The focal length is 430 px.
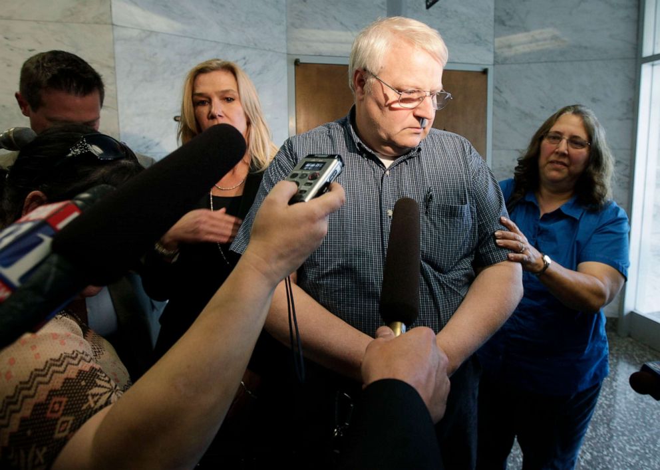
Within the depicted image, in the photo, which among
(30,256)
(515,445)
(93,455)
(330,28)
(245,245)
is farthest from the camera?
(330,28)

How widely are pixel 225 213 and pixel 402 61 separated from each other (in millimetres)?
760

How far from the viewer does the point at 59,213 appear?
33cm

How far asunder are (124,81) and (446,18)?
282 cm

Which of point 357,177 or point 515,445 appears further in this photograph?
point 515,445

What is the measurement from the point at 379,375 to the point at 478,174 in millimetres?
857

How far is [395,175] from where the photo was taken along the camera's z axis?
1246 millimetres

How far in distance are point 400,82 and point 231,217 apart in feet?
2.12

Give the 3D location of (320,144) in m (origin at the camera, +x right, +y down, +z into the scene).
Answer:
(-0.03, -0.27, 1.27)

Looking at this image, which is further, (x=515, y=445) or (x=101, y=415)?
(x=515, y=445)

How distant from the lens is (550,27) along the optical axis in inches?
150

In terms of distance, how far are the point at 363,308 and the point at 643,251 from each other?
3538 mm

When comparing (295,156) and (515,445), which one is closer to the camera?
(295,156)

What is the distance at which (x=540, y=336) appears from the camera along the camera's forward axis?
1.58 metres

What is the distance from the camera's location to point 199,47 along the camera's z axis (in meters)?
2.95

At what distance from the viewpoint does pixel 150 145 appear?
2758mm

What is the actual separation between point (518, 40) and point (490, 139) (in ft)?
2.98

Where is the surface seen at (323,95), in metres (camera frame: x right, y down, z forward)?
(-0.06, -1.22, 3.76)

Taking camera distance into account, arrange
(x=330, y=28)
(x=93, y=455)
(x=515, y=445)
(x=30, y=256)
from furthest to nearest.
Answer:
(x=330, y=28) > (x=515, y=445) > (x=93, y=455) > (x=30, y=256)

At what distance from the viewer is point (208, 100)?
177 centimetres

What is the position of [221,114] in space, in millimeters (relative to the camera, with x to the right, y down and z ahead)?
(-440, -490, 1734)

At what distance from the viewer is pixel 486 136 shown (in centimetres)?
407

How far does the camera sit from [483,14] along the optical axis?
394 cm
